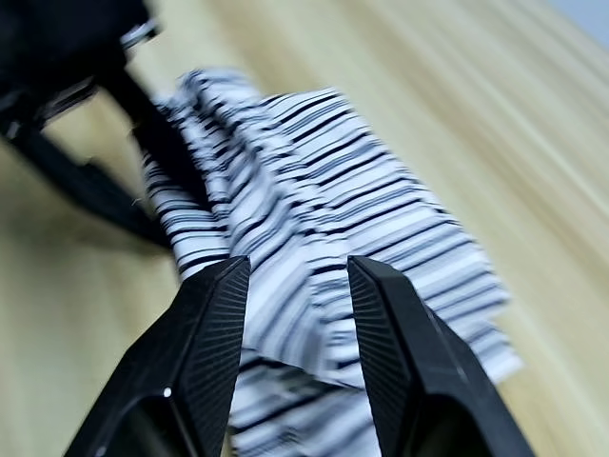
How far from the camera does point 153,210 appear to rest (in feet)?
0.59

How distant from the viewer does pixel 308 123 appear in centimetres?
23.1

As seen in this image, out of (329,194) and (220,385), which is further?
(329,194)

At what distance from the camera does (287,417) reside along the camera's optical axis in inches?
5.53

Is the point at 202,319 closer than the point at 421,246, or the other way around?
the point at 202,319

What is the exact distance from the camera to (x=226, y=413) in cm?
7.4

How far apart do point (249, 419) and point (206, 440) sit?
0.296ft

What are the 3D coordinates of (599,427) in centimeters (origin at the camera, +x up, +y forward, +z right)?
(-11.0, 16.7, 17.7)

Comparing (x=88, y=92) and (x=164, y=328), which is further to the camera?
(x=88, y=92)

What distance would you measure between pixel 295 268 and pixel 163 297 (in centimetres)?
8.4

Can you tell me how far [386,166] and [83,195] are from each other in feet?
0.65

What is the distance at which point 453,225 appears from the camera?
0.21m

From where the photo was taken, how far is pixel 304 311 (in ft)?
0.48

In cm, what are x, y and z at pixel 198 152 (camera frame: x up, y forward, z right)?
(6.3, 19.9, -7.3)

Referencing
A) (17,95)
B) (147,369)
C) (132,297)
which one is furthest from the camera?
(132,297)

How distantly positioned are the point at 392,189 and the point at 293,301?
117 millimetres

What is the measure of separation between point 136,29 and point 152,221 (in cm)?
9.7

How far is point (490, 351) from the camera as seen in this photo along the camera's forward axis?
0.17 metres

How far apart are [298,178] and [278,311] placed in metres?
0.10

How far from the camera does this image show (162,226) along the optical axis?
17.8 centimetres

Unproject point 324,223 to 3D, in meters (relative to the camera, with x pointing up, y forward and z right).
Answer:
(0.014, 0.185, 0.013)

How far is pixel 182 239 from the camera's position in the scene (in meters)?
0.17

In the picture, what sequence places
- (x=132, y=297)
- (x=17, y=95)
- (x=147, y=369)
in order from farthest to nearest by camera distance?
(x=132, y=297) > (x=17, y=95) > (x=147, y=369)
